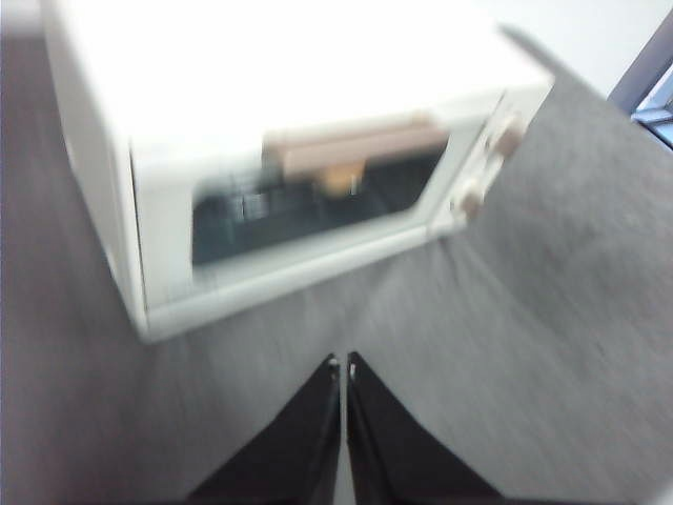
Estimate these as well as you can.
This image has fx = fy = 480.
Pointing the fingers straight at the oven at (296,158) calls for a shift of 29 mm left and 25 mm up.
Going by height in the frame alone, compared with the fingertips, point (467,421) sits lower.
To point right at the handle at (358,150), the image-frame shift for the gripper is up.
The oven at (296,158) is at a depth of 286 mm.
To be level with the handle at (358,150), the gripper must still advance 201 mm.
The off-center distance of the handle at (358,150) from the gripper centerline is 9 mm right.
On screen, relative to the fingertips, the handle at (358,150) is higher.
